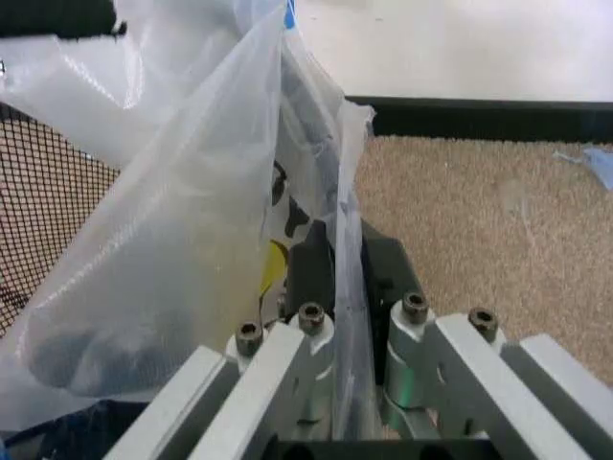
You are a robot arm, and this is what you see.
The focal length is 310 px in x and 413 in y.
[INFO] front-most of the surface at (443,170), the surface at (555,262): the surface at (555,262)
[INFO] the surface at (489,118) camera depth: 421 millimetres
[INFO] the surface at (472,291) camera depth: 362 millimetres
